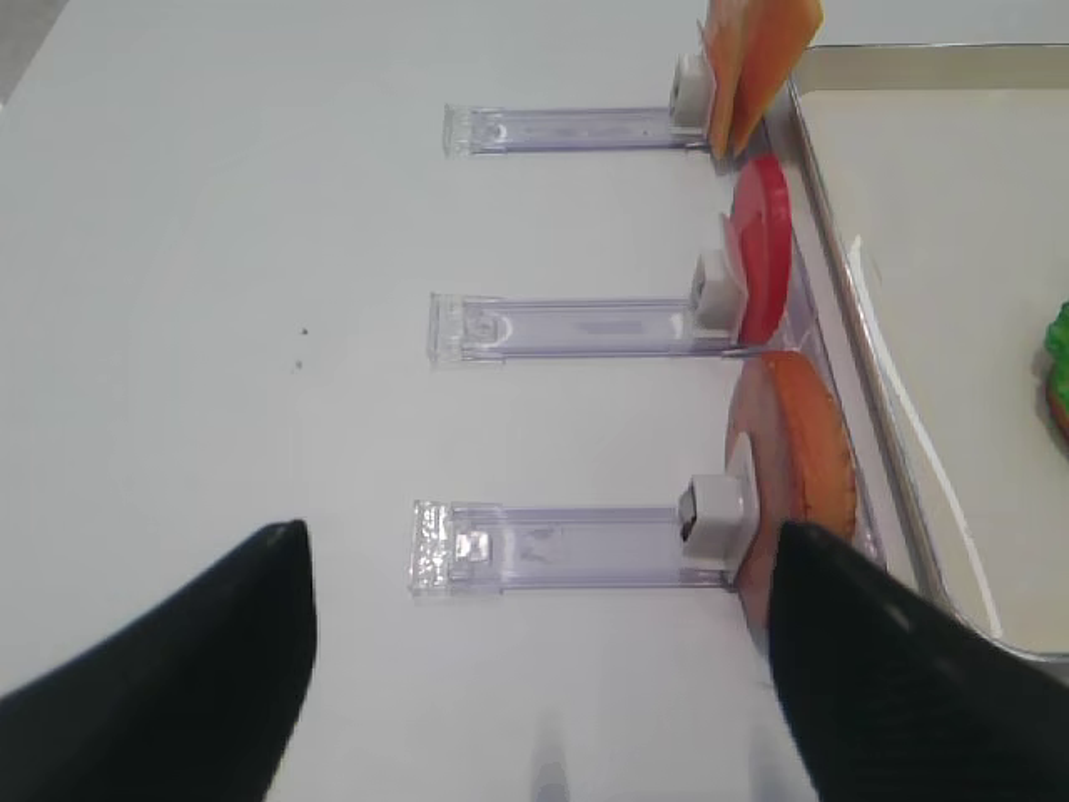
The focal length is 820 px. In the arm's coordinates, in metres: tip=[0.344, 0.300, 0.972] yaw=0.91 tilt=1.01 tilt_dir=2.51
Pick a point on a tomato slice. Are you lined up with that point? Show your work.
Tomato slice: pixel (759, 221)
Where the gripper would land if lowered straight down: (564, 791)
Gap right in the picture ≈ 0.090 m
Gap up in the picture ≈ 0.205 m
Picture right, in the arm's axes = (cos(yaw), sin(yaw)) = (cos(0.91), sin(0.91)) = (0.614, 0.790)
Picture up, in the arm's axes = (-sin(yaw), cos(yaw)) = (-0.790, 0.614)
Move = gap right · picture right + gap up · picture up = 0.090 · (0.614, 0.790) + 0.205 · (-0.790, 0.614) = (-0.107, 0.197) m
New position = tip + move = (0.344, 0.300) + (-0.107, 0.197) = (0.237, 0.497) m
Length of the move = √((-0.107)² + 0.197²) = 0.224 m
Lined up (within 0.02 m)? 0.224 ≥ 0.02, so no
